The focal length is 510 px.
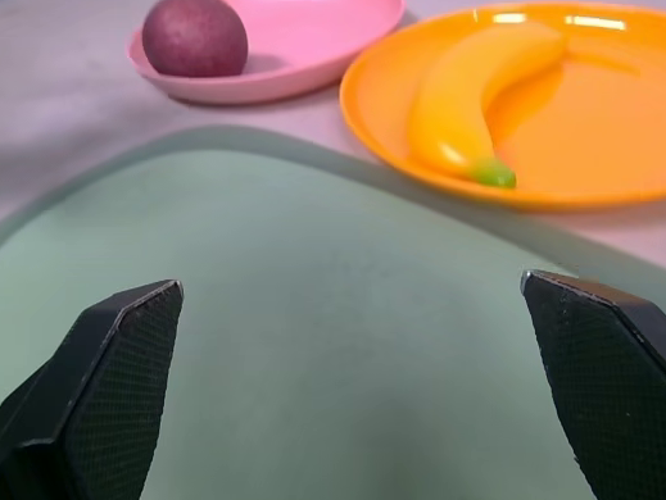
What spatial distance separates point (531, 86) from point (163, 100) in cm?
23.0

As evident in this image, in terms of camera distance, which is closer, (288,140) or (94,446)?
(94,446)

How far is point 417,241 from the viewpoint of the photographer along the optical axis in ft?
0.67

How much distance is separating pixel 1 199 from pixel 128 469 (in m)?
0.27

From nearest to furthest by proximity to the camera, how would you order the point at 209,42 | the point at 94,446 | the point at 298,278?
1. the point at 94,446
2. the point at 298,278
3. the point at 209,42

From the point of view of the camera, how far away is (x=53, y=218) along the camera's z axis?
0.828ft

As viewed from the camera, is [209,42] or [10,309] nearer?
[10,309]

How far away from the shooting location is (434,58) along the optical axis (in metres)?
0.31

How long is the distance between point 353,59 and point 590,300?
0.840 feet

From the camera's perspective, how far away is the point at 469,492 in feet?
0.42

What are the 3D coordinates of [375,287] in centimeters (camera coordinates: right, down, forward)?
(1.6, 1.4, 19.0)

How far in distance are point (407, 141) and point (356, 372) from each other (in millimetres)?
119

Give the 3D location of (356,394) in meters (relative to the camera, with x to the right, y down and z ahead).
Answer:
(0.007, 0.045, 0.158)

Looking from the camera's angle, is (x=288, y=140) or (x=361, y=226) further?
(x=288, y=140)

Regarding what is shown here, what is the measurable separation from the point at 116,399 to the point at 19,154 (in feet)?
1.04

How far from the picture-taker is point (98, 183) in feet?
0.89

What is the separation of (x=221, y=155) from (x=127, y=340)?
211 mm

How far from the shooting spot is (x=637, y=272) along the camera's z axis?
178 mm

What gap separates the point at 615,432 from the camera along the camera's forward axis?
2.87 inches

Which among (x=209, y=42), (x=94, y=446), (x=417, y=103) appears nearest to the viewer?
(x=94, y=446)

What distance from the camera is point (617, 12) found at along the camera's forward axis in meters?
0.30

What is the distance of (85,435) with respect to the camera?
0.06 metres

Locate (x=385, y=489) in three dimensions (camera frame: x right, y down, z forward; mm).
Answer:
(14, 64, 135)
